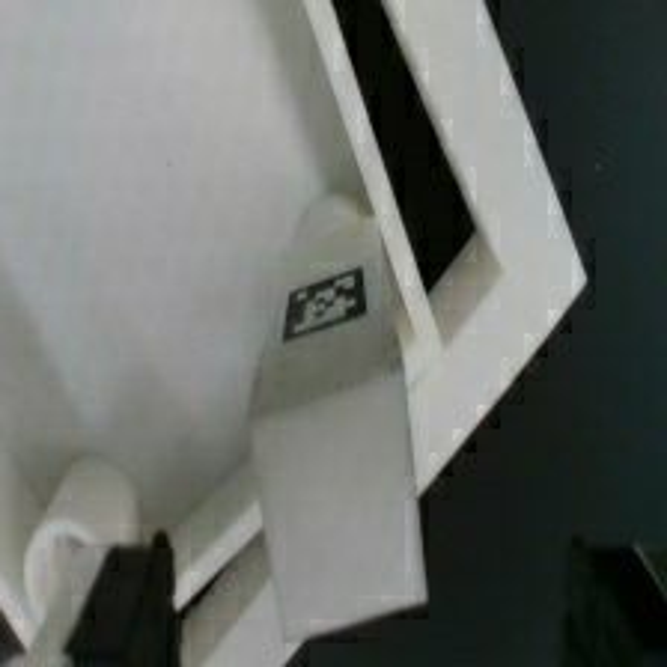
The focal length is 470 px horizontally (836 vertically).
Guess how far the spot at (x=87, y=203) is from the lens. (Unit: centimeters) About 16.5 cm from the camera.
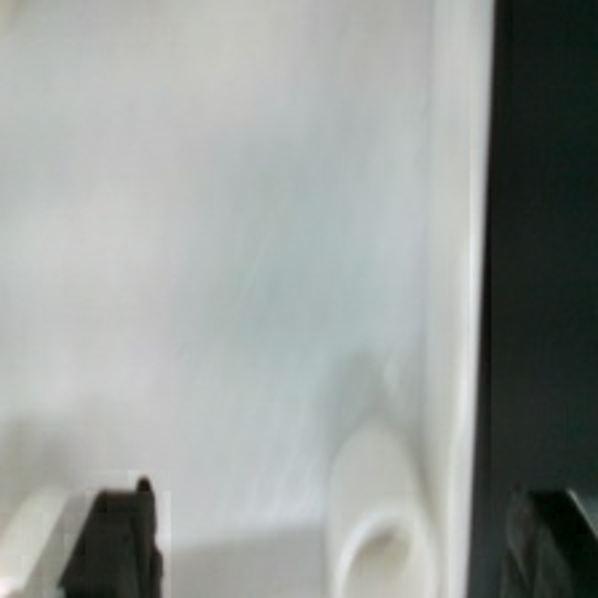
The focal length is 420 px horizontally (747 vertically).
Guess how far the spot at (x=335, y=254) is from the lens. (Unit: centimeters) About 14.2 cm from the camera.
